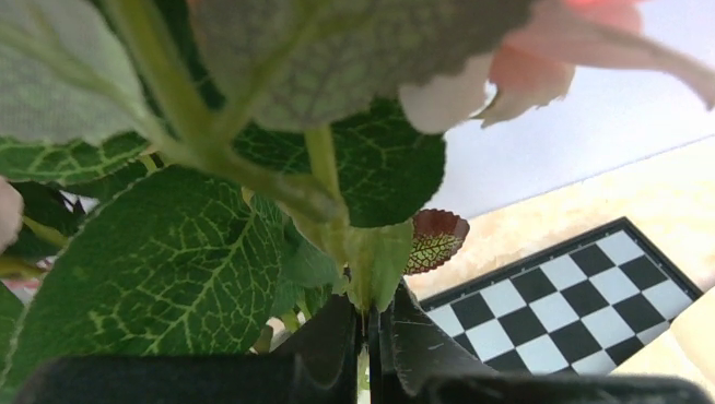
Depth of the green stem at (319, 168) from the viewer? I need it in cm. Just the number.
8.1
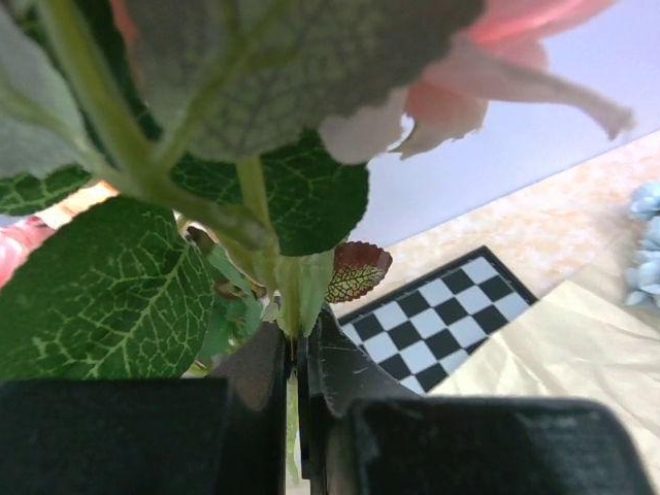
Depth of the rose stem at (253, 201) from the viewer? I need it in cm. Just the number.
8.0
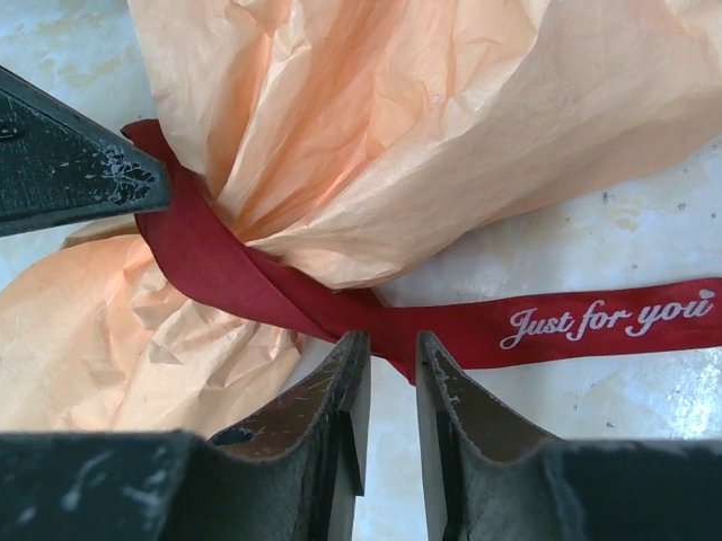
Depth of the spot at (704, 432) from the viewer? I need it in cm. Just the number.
15.2
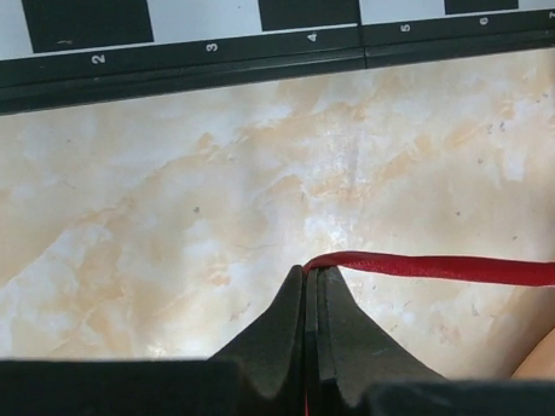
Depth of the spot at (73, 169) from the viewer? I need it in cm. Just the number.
18.7
